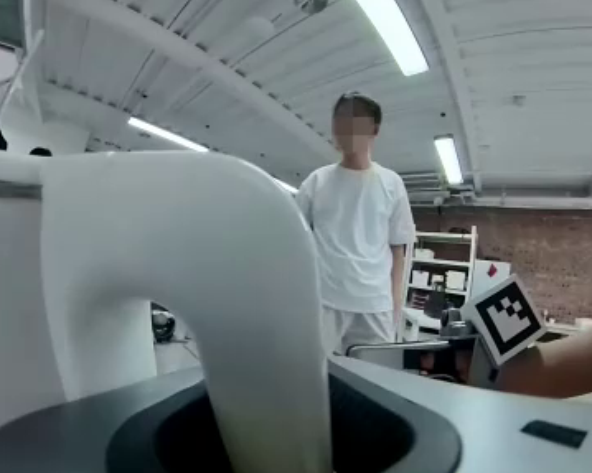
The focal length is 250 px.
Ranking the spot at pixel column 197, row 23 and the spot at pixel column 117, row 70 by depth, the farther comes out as the spot at pixel column 117, row 70.
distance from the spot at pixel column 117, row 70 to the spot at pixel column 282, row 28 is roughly 2.14 m
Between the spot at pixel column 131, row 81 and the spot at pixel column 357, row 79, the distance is 2.79 m.
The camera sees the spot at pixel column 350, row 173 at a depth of 1.06 m.
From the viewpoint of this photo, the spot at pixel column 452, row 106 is 2.29 m away.
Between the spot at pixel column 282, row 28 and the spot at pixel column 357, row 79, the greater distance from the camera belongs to the spot at pixel column 357, row 79.
